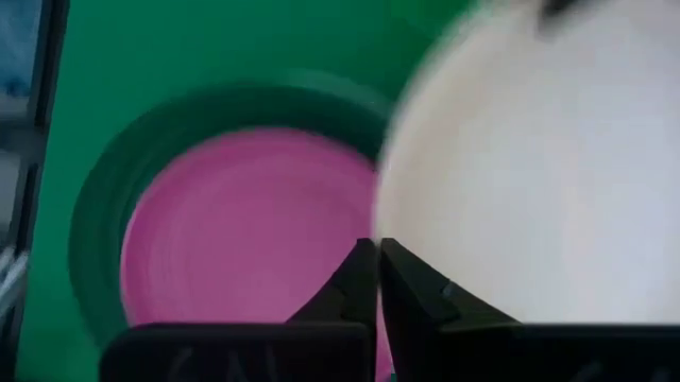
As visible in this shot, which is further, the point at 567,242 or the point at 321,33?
the point at 321,33

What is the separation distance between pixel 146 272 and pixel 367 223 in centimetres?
14.8

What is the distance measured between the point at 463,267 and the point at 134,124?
19.3cm

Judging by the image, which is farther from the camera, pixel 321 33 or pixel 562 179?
pixel 321 33

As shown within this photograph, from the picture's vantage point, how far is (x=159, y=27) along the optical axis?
21.3cm

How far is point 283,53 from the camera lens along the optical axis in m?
0.22

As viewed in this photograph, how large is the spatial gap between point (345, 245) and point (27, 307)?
0.25 metres

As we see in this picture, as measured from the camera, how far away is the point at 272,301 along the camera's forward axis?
0.23 meters

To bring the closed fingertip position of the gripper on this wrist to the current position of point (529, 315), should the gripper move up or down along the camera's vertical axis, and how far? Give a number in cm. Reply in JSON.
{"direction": "down", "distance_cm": 2.9}

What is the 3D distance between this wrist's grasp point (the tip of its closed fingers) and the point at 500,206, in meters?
0.06

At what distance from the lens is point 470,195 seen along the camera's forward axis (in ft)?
0.43

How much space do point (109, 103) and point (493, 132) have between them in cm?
23.2

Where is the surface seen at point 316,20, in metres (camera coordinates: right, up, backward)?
(-0.016, 0.107, -0.213)

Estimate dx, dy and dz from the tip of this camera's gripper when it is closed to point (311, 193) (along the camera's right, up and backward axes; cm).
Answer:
(-3.0, 1.8, -11.1)

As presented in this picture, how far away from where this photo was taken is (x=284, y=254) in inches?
9.03

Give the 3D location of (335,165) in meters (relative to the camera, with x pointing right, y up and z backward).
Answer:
(-0.004, 0.017, -0.210)

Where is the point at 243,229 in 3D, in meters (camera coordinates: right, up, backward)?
(-0.065, -0.024, -0.227)

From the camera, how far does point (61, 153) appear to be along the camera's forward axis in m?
0.23

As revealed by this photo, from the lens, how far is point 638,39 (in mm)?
130

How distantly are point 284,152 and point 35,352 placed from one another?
264mm

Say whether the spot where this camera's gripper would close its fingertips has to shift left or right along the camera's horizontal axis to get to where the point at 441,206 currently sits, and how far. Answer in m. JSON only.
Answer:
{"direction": "right", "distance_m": 0.026}

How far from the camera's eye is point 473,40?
4.74 inches

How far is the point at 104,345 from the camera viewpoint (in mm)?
229

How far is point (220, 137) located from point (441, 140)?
0.445 ft

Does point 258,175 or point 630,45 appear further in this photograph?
point 258,175
